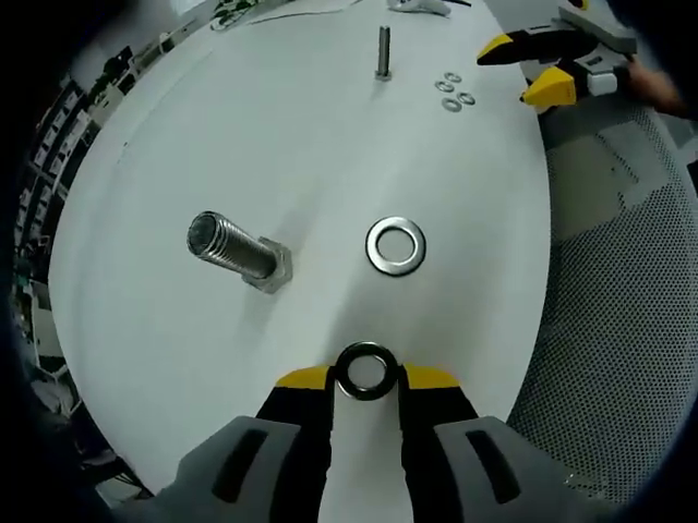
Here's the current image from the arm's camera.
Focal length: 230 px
Could you work out the distance between the washer located at (365,372) and the stud located at (232,246)?
A. 4.4 centimeters
B. 9.7 centimeters
Answer:
B. 9.7 centimeters
Compared with the stud located at (232,246), is the washer located at (365,372) farther from the camera?
A. No
B. Yes
Answer:
B. Yes
What's the range from the camera to the spot at pixel (510,266)?
A. 13.3 centimeters
B. 26.1 centimeters
C. 6.7 centimeters
D. 51.5 centimeters
Answer:
A. 13.3 centimeters
Give me the range from the camera to the spot at pixel (286,301).
A. 13.3 centimeters
B. 28.6 centimeters
C. 61.6 centimeters
D. 6.2 centimeters
Answer:
A. 13.3 centimeters
From the camera's point of view, which is nearer: the spot at pixel (408,345) or the spot at pixel (484,140)?
A. the spot at pixel (408,345)
B. the spot at pixel (484,140)
Answer:
A. the spot at pixel (408,345)
how far is it the spot at pixel (408,345) to the spot at pixel (510,266)
A. 32.9 centimeters
B. 8.7 centimeters
C. 16.9 centimeters
D. 4.4 centimeters
Answer:
B. 8.7 centimeters
